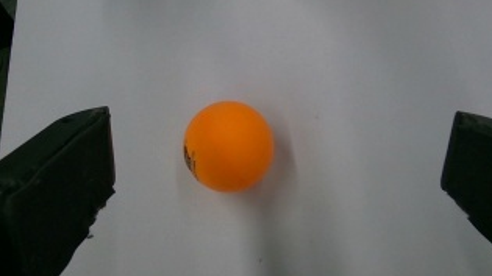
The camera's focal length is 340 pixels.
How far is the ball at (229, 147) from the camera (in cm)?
14.4
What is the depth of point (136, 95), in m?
0.189
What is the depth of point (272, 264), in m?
0.150
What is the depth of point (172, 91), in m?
0.187
